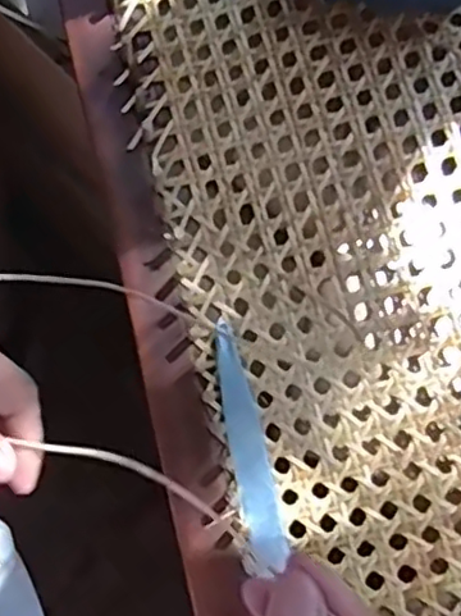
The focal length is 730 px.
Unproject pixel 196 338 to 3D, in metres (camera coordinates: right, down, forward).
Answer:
(-0.018, 0.015, 0.358)

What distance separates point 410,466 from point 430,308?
0.077 m

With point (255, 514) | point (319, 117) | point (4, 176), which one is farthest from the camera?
point (4, 176)

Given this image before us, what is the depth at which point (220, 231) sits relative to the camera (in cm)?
36.9

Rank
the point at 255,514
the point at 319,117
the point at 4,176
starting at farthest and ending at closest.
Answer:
the point at 4,176, the point at 319,117, the point at 255,514

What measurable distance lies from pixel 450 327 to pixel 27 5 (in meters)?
0.300

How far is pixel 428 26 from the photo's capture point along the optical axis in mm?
397

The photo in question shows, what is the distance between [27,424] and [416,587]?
19.1 centimetres

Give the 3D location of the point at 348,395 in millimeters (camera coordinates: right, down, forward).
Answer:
(55, 41, 361)

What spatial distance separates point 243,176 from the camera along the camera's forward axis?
37.6 cm

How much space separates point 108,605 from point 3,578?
1.529 feet

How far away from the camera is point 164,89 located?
0.382m

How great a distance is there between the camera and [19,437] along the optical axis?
0.950ft

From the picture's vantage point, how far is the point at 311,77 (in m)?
0.388

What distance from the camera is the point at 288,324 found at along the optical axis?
364 mm

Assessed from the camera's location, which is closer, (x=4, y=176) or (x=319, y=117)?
(x=319, y=117)

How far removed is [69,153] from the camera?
57.3 cm

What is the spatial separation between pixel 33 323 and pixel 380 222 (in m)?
0.499

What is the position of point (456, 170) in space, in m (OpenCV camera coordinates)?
(0.112, -0.069, 0.384)

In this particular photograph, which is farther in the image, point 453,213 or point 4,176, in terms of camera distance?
point 4,176

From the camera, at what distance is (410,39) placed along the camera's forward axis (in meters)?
0.396

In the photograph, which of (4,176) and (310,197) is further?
(4,176)

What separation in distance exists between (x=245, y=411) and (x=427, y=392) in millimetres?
87
